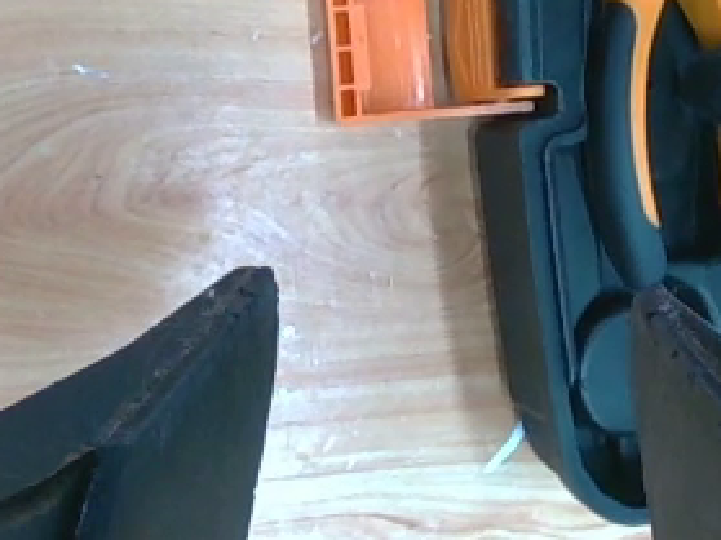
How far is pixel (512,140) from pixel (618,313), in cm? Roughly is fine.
5 cm
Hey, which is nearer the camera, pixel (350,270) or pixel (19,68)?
Pixel (19,68)
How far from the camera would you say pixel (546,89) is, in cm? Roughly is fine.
23 cm
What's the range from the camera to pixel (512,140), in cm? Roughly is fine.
23 cm
